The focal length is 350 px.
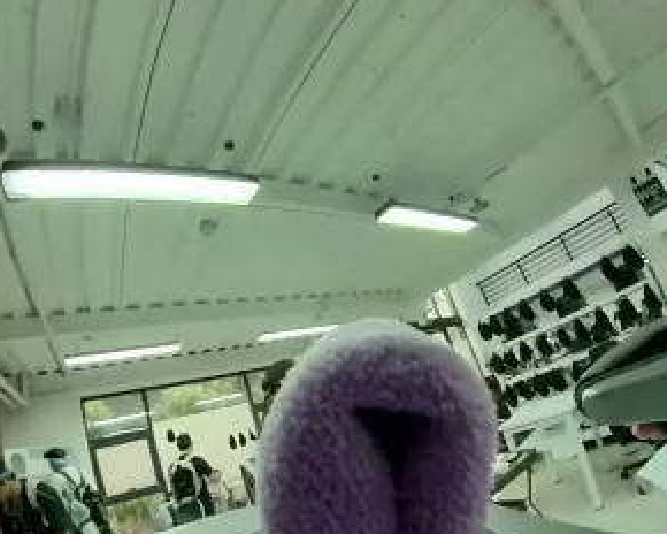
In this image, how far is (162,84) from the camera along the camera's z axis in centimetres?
154.1

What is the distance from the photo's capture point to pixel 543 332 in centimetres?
333.2

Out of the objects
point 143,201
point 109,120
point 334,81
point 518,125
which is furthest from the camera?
point 518,125

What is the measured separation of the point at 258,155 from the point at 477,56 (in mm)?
1448

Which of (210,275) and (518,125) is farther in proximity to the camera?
(210,275)

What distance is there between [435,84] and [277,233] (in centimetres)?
169.6

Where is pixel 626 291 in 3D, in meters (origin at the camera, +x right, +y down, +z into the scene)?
(2.779, 0.139, 2.673)

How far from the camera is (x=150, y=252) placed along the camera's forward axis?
263.1 cm

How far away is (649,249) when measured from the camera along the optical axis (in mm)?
2835

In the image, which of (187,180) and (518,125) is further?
(518,125)

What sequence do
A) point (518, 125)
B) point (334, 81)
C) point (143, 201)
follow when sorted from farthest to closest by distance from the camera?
point (518, 125)
point (143, 201)
point (334, 81)

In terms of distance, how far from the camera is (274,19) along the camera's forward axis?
144.4cm

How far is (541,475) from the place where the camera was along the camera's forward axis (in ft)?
8.966

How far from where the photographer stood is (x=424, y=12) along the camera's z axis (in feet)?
5.147

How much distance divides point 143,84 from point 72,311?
8.055 feet

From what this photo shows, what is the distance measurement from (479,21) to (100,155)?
7.085 feet

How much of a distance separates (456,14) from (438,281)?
3919 mm

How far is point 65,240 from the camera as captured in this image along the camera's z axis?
213.9 cm

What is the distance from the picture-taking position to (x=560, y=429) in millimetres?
2143

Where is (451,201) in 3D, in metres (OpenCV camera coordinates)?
(1.162, -0.673, 3.353)

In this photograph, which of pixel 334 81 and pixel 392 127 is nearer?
pixel 334 81

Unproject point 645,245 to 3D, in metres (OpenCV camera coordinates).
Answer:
(3.227, -0.349, 2.871)

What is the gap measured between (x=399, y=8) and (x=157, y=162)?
1525mm
